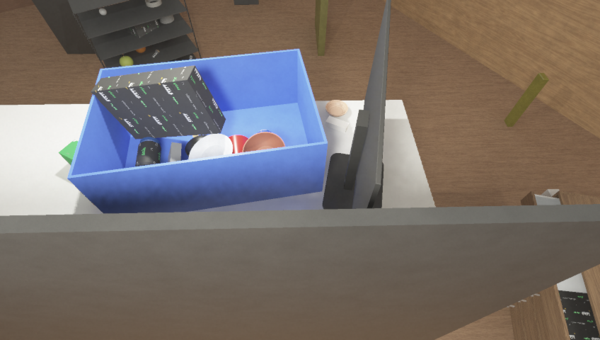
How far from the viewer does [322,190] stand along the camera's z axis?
3.124 ft

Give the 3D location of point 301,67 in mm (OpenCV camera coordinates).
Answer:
(3, -315, 982)

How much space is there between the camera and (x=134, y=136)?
3.315 ft

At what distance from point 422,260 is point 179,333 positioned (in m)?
0.652

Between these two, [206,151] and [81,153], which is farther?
[206,151]

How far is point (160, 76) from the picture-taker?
0.832 metres

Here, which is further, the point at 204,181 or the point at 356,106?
the point at 356,106

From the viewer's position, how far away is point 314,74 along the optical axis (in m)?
2.541

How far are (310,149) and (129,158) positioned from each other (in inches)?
24.47

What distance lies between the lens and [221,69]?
1.012 m

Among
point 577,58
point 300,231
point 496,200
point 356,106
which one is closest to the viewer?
point 300,231

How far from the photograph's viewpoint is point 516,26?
228.9 cm

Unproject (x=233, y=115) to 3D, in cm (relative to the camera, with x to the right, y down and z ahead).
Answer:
(-23.9, -19.3, 114.0)

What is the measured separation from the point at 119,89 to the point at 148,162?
21.4 centimetres

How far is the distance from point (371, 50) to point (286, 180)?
222.5cm

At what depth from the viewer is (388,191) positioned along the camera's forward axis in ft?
3.145

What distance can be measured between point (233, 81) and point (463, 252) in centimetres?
88.1

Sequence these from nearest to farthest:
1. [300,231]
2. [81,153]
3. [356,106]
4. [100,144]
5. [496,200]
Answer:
[300,231], [81,153], [100,144], [356,106], [496,200]

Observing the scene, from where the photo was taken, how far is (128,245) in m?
0.351

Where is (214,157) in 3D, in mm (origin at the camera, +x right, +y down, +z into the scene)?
(-203, -29, 753)

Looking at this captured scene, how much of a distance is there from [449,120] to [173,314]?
217.5cm

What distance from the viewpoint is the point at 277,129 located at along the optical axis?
3.611 ft

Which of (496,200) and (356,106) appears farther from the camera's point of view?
(496,200)
